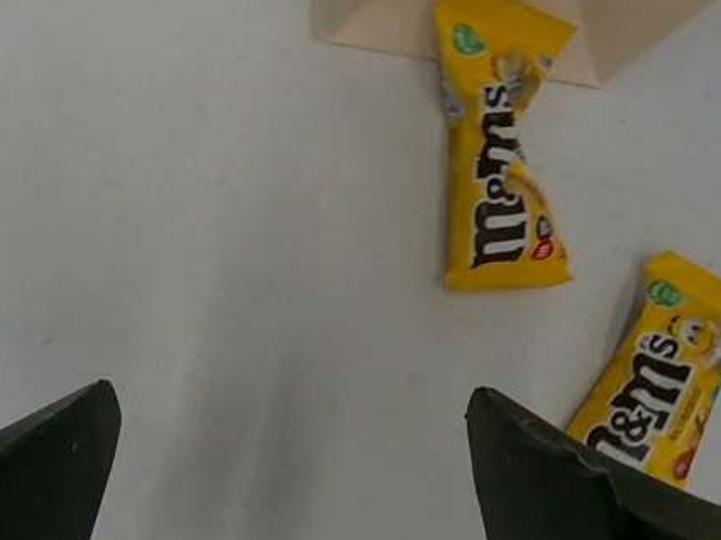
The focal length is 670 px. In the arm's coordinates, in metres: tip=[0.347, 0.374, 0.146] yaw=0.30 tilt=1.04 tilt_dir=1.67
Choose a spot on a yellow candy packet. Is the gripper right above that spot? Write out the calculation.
Yellow candy packet: pixel (500, 46)
Going straight down, the gripper lands at: (205, 405)
Error right in the picture ≈ 0.114 m
Error up in the picture ≈ 0.151 m
Picture right, in the arm's axes = (cos(yaw), sin(yaw)) = (cos(0.30), sin(0.30)) = (0.955, 0.296)
Picture up, in the arm's axes = (-sin(yaw), cos(yaw)) = (-0.296, 0.955)
Move = error right * picture right + error up * picture up = 0.114 * (0.955, 0.296) + 0.151 * (-0.296, 0.955) = (0.064, 0.178) m
New position = tip + move = (0.347, 0.374) + (0.064, 0.178) = (0.411, 0.552) m
Distance to move = sqrt(0.064^2 + 0.178^2) = 0.189 m
Lined up (within 0.02 m)? 0.189 >= 0.02, so no
